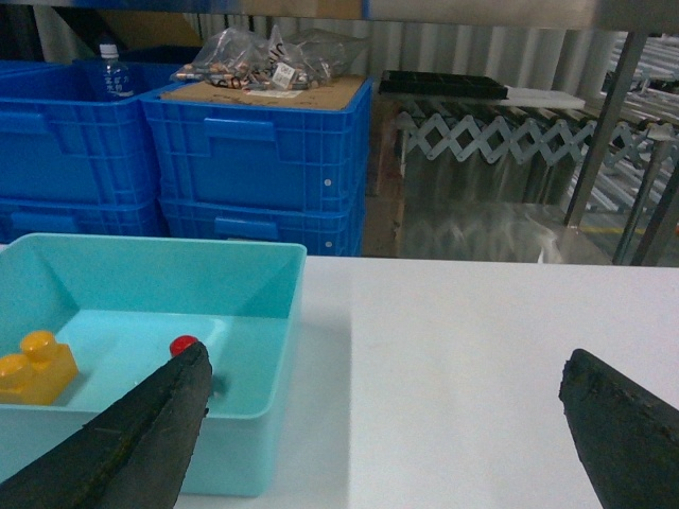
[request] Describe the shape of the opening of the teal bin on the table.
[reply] It is roughly rectangular with rounded corners.
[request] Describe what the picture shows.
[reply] A teal bin holding a yellow block-like object and a red-topped item sits on a white table between two dark gripper fingers, with blue crates, plastic bags, a bottle and metal framework behind it.
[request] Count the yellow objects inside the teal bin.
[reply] One yellow object.
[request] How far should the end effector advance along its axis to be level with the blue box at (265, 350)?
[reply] Approx. 27.3cm
